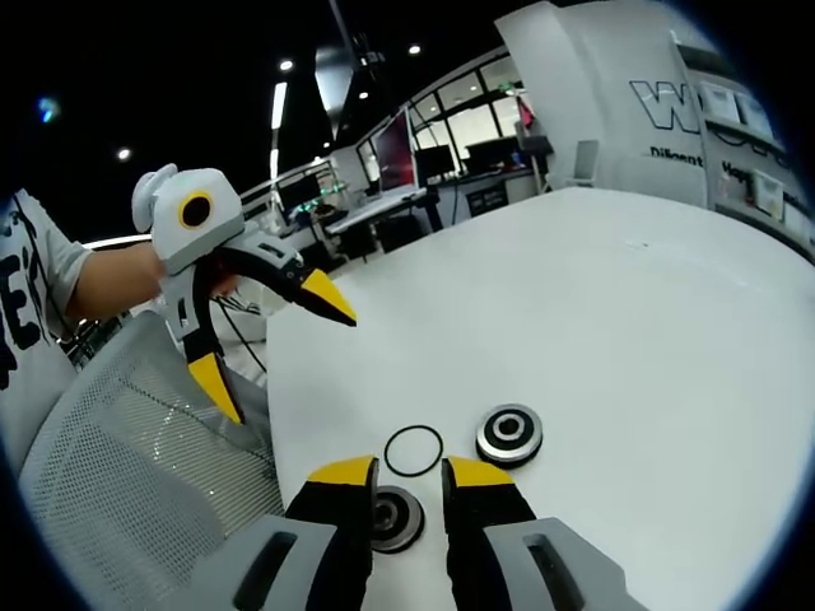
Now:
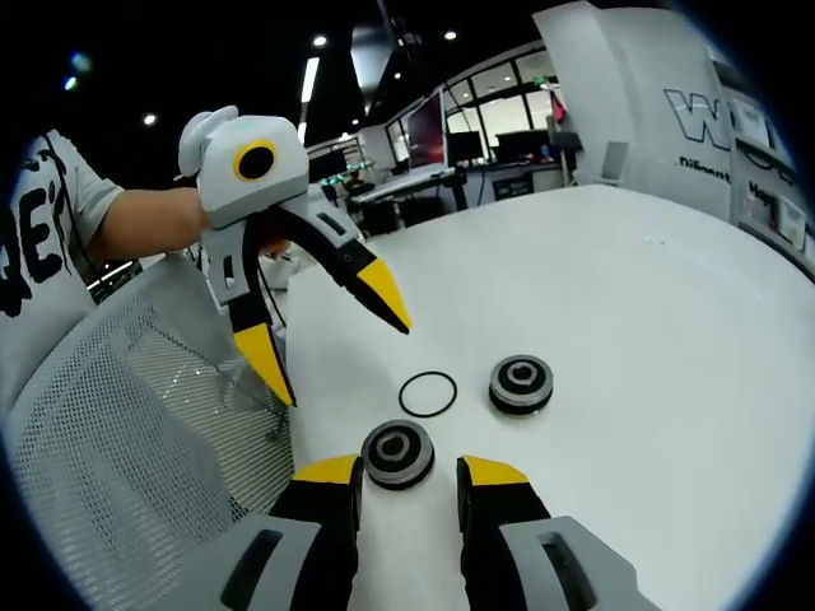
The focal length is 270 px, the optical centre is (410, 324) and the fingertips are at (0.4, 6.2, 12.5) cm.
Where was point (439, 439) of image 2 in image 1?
[429, 499]
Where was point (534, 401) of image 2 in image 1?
[523, 455]
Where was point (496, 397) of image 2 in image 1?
[484, 455]
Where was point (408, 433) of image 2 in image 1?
[396, 501]
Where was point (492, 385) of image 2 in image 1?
[478, 441]
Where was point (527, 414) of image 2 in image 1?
[518, 467]
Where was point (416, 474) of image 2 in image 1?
[409, 539]
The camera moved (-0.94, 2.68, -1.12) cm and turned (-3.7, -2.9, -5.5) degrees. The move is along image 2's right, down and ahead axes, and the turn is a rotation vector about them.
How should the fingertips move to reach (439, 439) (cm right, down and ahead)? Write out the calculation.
Same point in image 1: (429, 499)
Lens distortion: too large to triangulate
Depth by eye ≈ 15.8 cm
Right of the camera ≈ 1.9 cm
Down from the camera ≈ 7.3 cm
From the fingertips = (right, down, depth) - fingertips = (1.9, 7.3, 15.8) - (0.4, 6.2, 12.5) = (1.5, 1.1, 3.3) cm
Is that point where the fingertips would close? no
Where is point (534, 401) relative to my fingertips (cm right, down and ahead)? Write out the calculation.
Same point in image 1: (523, 455)
Lens distortion: too large to triangulate
Depth by eye ≈ 14.4 cm
Right of the camera ≈ 7.4 cm
Down from the camera ≈ 4.6 cm
From the fingertips = (right, down, depth) - fingertips = (7.4, 4.6, 14.4) - (0.4, 6.2, 12.5) = (7.0, -1.6, 1.9) cm
Is that point where the fingertips would close? no
